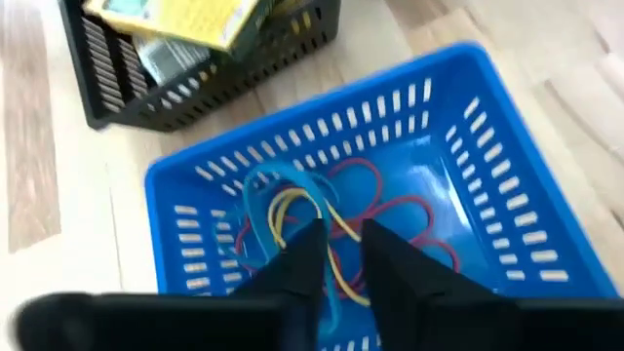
Need to know the nearer one: the spot at pixel [321, 47] or the spot at pixel [340, 302].
spot at pixel [340, 302]

How far back from the lens is the spot at pixel [86, 107]? Report lengths in inches. Digits only.
6.6

i need the depth for the spot at pixel [488, 243]
Report lengths in inches. Digits only.
5.8

Can you measure the spot at pixel [321, 47] to the spot at pixel [86, 107]? Report lengths in inches. Digits only.
5.5

Could you figure out which of the spot at pixel [451, 134] and the spot at pixel [77, 308] is farther away?
spot at pixel [451, 134]

Is the separation between the spot at pixel [325, 59] and the camera under 6 inches?
nope

